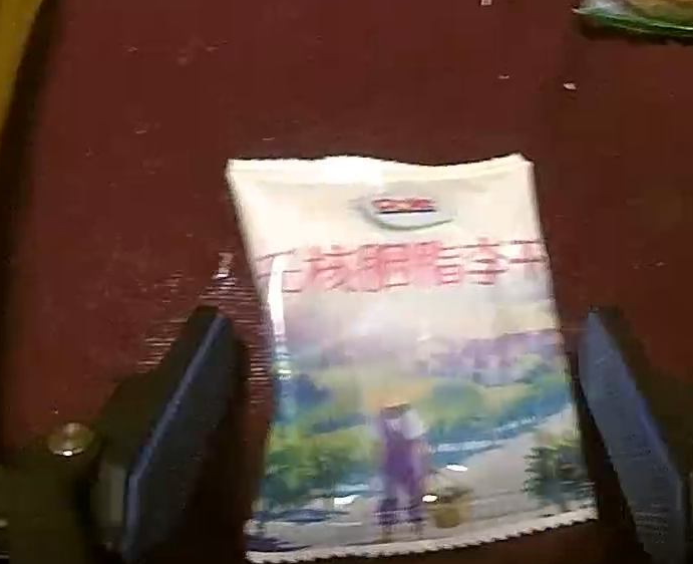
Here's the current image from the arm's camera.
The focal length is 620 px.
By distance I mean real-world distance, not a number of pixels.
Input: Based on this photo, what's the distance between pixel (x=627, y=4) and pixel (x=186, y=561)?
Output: approx 17.9 cm
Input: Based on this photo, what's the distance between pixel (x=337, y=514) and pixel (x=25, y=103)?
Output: approx 12.7 cm
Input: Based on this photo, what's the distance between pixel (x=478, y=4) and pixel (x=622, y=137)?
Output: approx 5.5 cm
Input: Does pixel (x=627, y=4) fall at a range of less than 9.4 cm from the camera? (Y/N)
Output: N
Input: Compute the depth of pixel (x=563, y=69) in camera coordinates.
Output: It's roughly 15.0 cm from the lens.
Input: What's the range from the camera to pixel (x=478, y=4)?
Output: Pixel (x=478, y=4) sits about 15.7 cm away.
